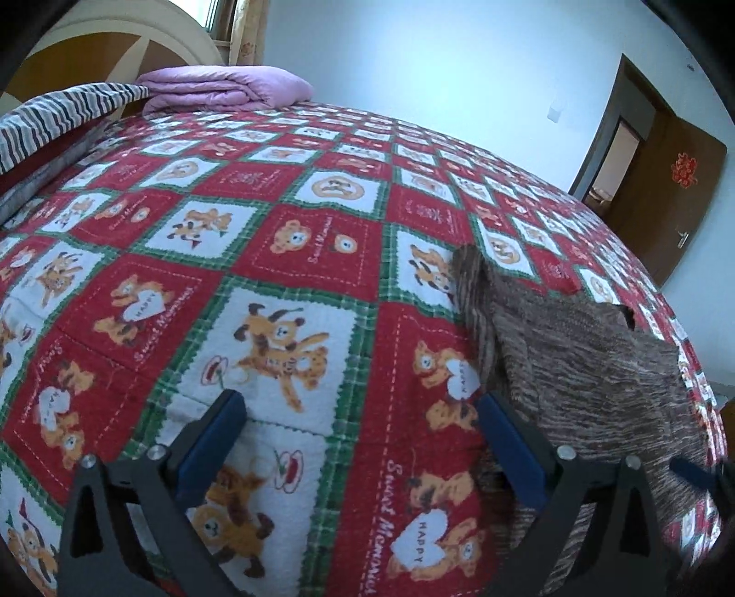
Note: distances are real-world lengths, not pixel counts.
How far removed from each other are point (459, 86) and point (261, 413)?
82.63 inches

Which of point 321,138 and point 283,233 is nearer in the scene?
point 283,233

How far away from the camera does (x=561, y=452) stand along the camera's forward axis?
0.062 meters

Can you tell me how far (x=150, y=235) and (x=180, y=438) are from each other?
17.5 centimetres

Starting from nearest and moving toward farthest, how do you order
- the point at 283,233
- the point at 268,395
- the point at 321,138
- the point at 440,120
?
the point at 268,395 → the point at 283,233 → the point at 321,138 → the point at 440,120

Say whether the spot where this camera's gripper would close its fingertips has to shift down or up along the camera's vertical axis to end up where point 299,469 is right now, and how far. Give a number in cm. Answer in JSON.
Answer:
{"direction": "down", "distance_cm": 2.5}

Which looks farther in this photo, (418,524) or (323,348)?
(323,348)

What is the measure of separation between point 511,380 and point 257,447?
0.409 feet

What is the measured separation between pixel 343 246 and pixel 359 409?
0.121 meters

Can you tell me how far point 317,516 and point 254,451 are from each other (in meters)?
0.035

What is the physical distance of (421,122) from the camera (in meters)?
1.559

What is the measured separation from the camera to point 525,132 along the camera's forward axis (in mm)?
1453

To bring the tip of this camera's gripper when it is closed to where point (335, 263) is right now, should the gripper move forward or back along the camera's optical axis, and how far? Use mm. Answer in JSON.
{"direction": "forward", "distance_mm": 54}

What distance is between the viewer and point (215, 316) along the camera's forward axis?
0.445 feet

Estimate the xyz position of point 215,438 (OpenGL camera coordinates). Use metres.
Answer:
(-0.047, -0.041, -0.077)

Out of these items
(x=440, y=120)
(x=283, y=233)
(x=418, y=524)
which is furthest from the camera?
(x=440, y=120)

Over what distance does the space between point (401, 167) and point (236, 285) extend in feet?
1.018

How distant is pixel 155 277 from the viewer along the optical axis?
5.65 inches

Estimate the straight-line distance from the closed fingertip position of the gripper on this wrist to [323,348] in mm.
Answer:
25

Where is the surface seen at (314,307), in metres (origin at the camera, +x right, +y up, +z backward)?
(-0.024, 0.003, -0.155)

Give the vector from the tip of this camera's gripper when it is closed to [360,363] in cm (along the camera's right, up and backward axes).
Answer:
(0.1, 1.0, -0.6)

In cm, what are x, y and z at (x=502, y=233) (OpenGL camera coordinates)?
(18.3, 10.1, -31.4)

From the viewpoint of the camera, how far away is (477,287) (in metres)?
0.188

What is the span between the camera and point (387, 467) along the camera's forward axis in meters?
0.103

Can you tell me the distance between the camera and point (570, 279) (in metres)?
0.286

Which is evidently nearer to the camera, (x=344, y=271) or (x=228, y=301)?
(x=228, y=301)

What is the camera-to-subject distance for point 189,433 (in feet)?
0.236
